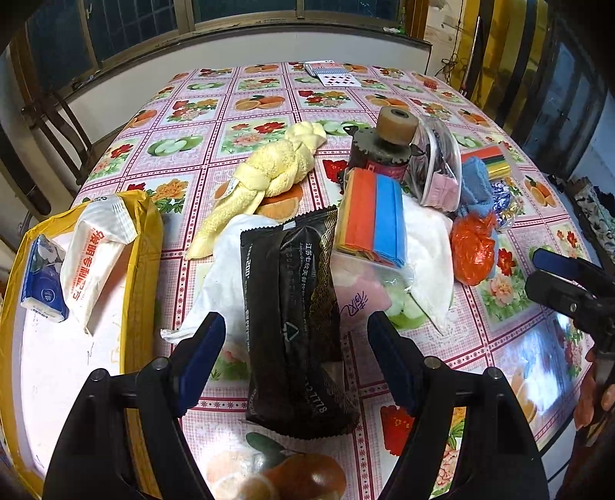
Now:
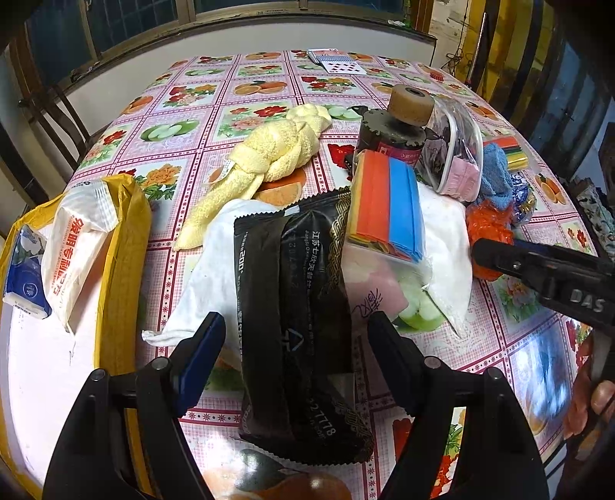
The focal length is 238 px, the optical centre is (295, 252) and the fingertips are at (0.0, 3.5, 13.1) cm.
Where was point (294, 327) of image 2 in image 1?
[291, 321]
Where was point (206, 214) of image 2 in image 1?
[215, 227]
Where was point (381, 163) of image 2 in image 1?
[369, 179]
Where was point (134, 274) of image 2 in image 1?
[150, 281]
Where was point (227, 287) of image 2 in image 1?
[236, 290]
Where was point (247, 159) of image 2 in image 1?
[249, 178]
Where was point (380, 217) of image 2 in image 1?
[366, 229]
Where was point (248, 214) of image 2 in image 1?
[252, 228]
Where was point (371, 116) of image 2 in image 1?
[360, 135]
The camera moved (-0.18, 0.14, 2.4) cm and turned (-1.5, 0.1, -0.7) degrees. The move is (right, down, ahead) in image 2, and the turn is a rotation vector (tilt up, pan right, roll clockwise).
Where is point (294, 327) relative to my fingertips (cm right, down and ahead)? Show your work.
In image 1: (291, 321)
Lens distortion: small
With the camera's turn undone = (291, 321) rotated by (1.5, -0.1, 0.7) degrees = (290, 314)
Parallax in y = 314 - 327 = -13 px
Pixels from centre = 314 - 252 = 62 px
Depth = (focal length · move down - pixels from centre · move ahead) / parallax = (238 · 0.14 - 62 · 2.4) / (-13) = (33.32 - 148.8) / (-13) = -115.48 / (-13) = 8.9 cm
Right of the camera = (x - centre x) · depth / focal length = (294 - 295) · 8.9 / 238 = 0.0 cm
Down from the camera = (y - centre y) · depth / focal length = (327 - 252) · 8.9 / 238 = 2.8 cm
Offset = (right, down, depth) - fingertips = (0.0, 2.8, 8.9) - (0.0, 3.5, 13.1) = (0.0, -0.7, -4.2) cm
If I closed now, would that point be between the fingertips? maybe
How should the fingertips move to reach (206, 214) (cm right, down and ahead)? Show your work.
In image 1: (215, 227)
Lens distortion: small
With the camera's turn undone = (215, 227) rotated by (1.5, -0.1, 0.7) degrees = (215, 220)
Parallax in x = 215 - 206 = 9 px, too small to triangulate
Depth ≈ 16.0 cm
Right of the camera ≈ -6.4 cm
Down from the camera ≈ -2.7 cm
Offset = (right, down, depth) - fingertips = (-6.4, -2.7, 16.0) - (0.0, 3.5, 13.1) = (-6.4, -6.2, 2.9) cm
If I closed now, would that point be between the fingertips? no
